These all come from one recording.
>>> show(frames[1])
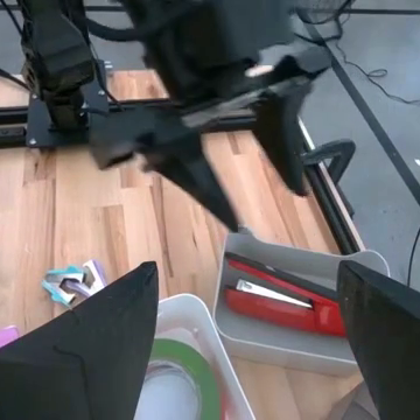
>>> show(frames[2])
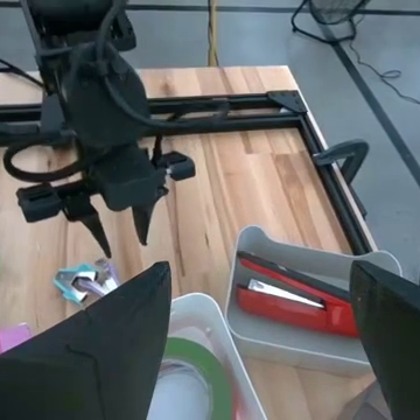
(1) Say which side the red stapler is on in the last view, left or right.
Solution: Right
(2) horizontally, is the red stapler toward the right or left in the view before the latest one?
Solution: Right
